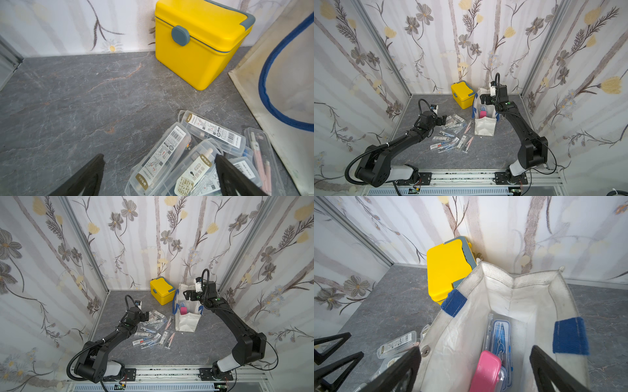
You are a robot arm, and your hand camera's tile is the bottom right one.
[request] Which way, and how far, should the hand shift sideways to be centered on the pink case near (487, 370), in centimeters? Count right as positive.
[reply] 3.1
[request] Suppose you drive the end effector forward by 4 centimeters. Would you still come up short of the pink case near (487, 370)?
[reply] Yes.
